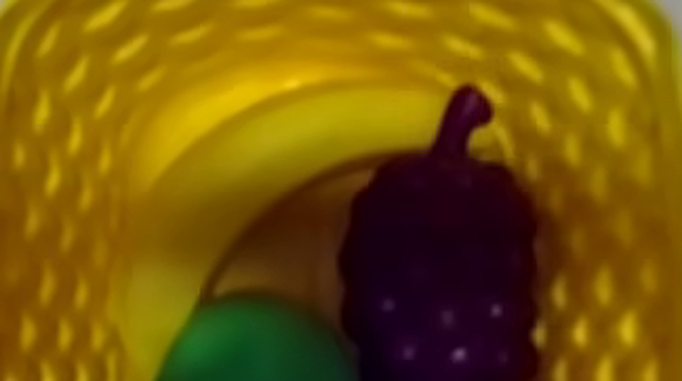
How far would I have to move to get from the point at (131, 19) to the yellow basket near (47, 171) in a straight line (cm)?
5
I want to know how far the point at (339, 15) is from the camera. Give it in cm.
25
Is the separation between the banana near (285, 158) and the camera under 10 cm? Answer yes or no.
No
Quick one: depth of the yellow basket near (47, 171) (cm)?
21
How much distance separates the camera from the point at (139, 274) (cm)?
25
